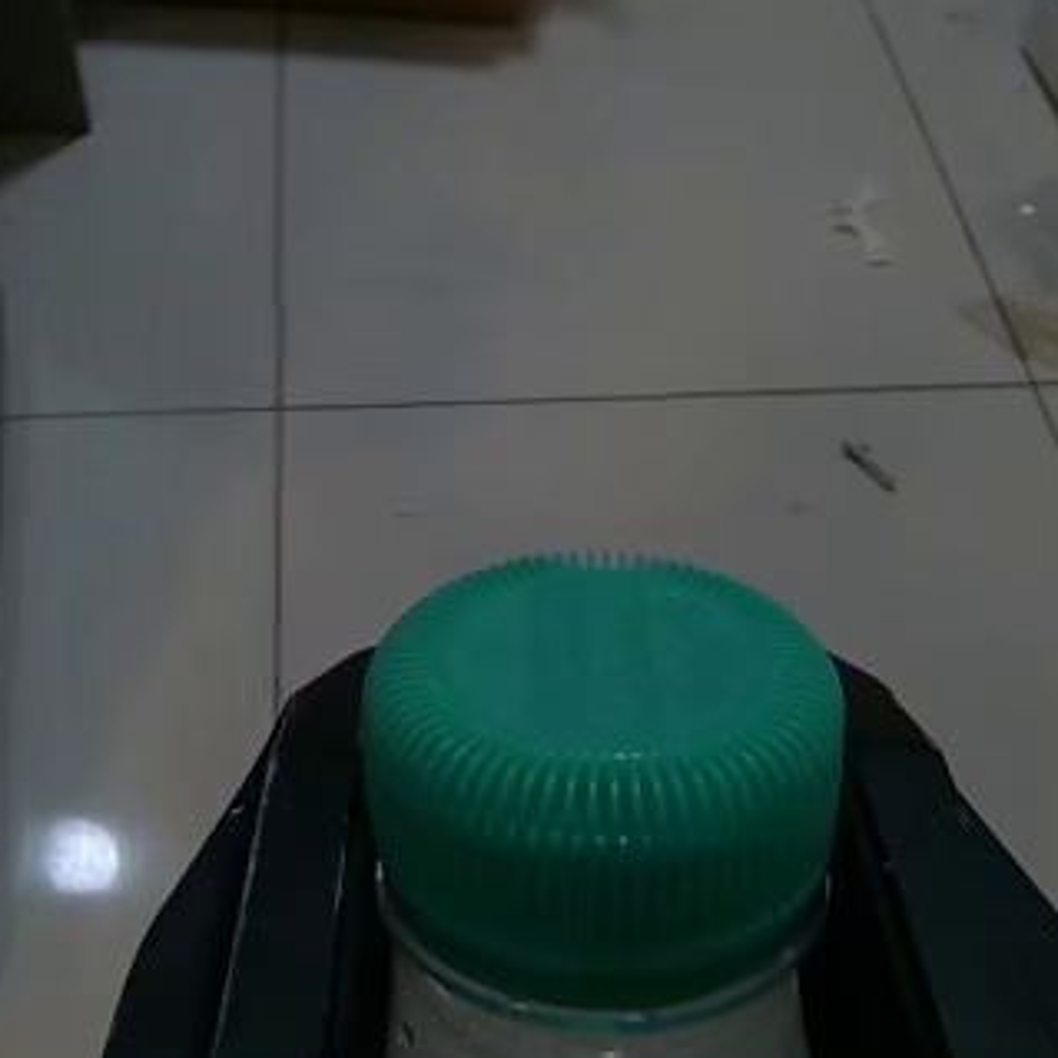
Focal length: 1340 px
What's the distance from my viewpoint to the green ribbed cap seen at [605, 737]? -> 2.6 in.
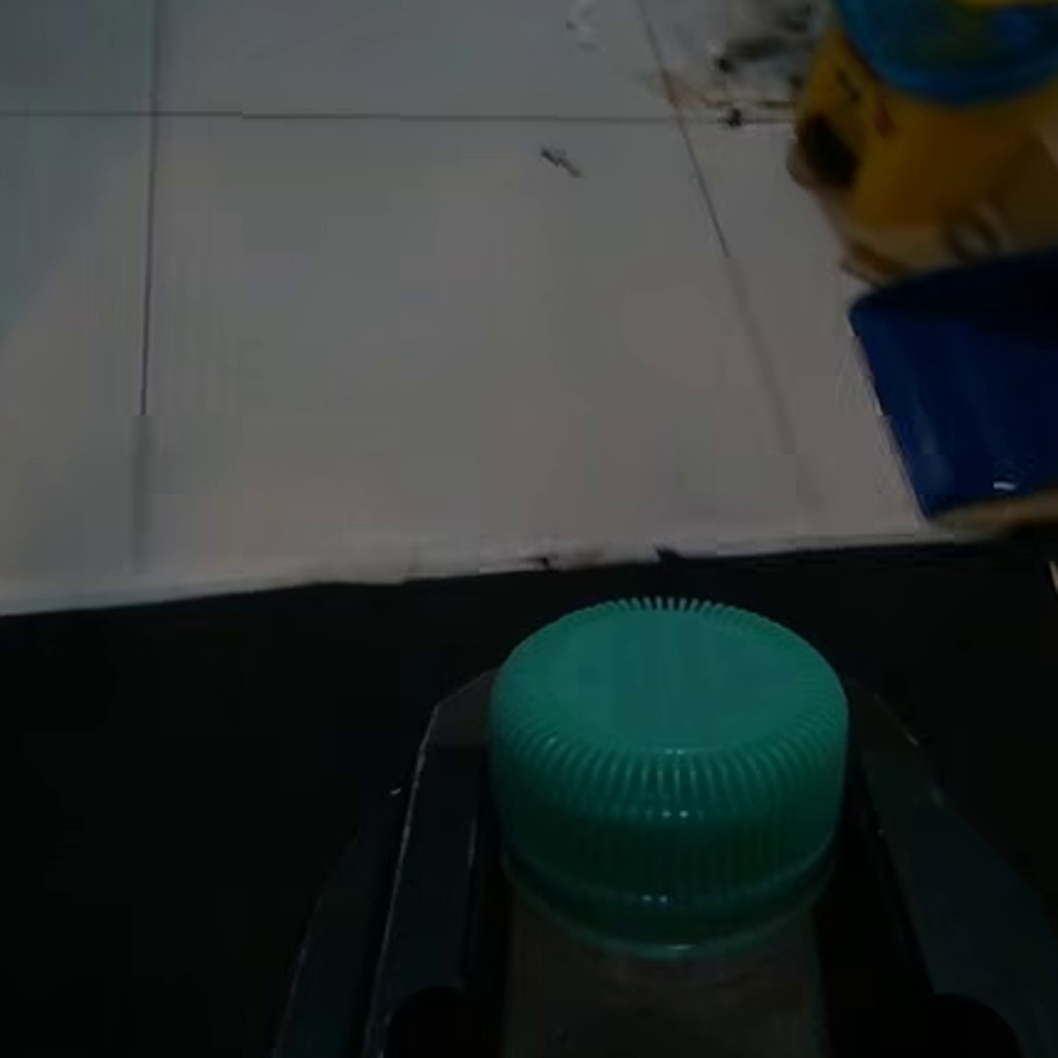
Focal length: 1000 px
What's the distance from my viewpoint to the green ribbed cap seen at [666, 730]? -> 2.7 in.
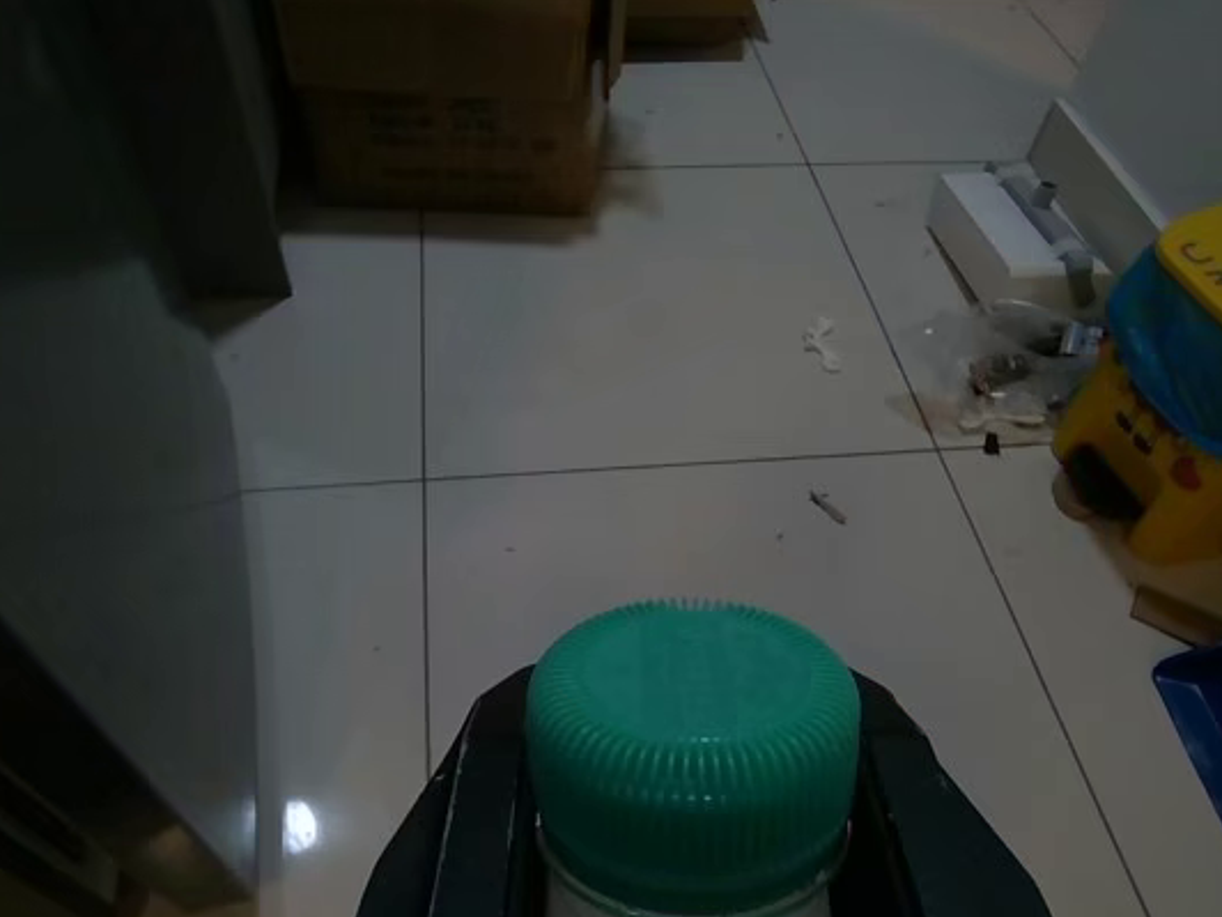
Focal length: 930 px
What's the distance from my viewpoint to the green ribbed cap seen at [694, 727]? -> 2.6 in.
